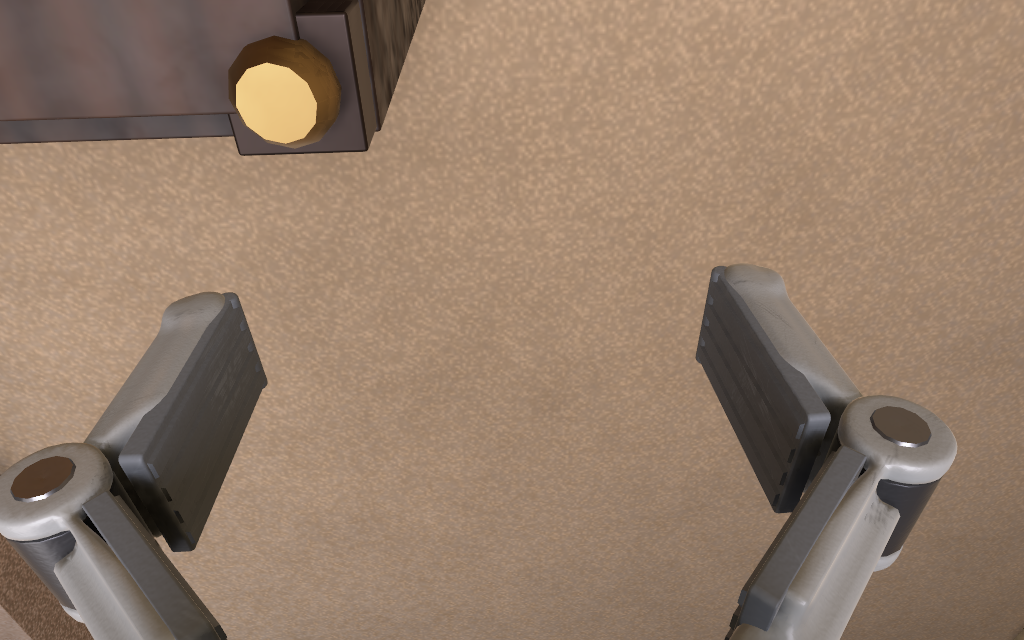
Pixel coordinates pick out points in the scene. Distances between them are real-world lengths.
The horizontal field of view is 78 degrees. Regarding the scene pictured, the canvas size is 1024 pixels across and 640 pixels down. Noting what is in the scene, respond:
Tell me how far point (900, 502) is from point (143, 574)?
0.334ft

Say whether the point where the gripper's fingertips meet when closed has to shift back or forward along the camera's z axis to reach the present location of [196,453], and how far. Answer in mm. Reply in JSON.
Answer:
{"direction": "back", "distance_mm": 28}

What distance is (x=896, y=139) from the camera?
1.16 meters

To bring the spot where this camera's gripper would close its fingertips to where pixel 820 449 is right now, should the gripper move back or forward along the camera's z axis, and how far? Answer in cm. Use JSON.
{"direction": "back", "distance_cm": 3.1}

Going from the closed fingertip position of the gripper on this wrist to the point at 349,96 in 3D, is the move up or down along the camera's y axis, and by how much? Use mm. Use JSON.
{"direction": "up", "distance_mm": 109}

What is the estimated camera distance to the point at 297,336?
1362 mm

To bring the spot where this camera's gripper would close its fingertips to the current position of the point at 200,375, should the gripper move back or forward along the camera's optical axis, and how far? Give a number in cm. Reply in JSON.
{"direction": "back", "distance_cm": 2.6}

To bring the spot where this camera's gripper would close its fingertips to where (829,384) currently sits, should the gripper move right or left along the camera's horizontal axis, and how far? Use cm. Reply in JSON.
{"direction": "right", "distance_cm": 5.7}

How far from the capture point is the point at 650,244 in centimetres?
126.9

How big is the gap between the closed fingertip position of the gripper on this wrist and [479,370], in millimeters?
1314

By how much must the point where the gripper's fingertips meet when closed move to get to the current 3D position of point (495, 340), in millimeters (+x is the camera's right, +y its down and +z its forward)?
(-30, 45, 1258)

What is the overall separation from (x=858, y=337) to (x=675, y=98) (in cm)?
74.6

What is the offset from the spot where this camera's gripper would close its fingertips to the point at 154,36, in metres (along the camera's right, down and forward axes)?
(-0.153, -0.127, 0.145)

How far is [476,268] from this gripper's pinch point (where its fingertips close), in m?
1.15

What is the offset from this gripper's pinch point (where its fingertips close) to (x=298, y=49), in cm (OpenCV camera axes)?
(-8.8, -12.1, 14.3)

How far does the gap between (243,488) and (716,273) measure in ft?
5.73

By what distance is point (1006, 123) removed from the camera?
115.4 centimetres

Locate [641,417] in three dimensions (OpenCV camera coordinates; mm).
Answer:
(321, 241, 1559)

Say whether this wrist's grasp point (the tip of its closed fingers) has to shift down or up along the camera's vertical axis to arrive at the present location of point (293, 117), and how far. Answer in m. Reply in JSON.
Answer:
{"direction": "up", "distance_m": 0.093}

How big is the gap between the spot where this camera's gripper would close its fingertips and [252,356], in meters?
0.05
